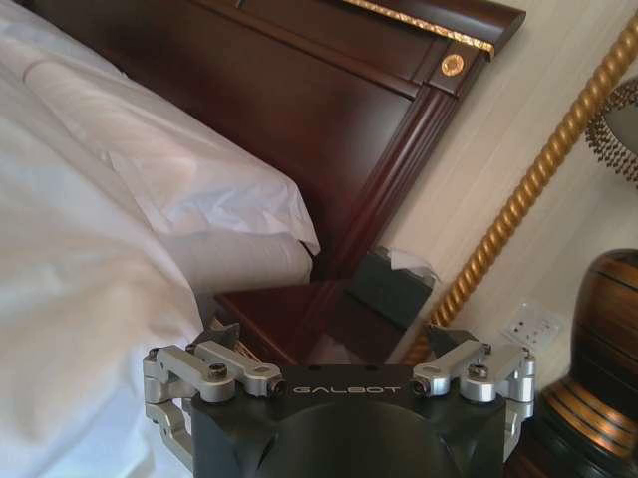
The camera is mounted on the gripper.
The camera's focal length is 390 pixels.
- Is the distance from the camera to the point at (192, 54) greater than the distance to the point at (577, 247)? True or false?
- true
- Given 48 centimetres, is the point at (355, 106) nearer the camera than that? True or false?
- false
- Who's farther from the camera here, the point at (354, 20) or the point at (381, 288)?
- the point at (354, 20)
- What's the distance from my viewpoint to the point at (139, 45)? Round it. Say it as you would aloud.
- one hundred seventeen centimetres
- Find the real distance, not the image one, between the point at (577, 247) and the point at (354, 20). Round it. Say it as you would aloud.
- seventy centimetres
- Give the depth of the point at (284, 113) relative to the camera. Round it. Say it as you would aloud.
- ninety-six centimetres
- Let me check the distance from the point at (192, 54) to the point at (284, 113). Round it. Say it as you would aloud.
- thirty-five centimetres
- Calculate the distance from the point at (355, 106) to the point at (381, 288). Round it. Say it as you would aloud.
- forty-six centimetres
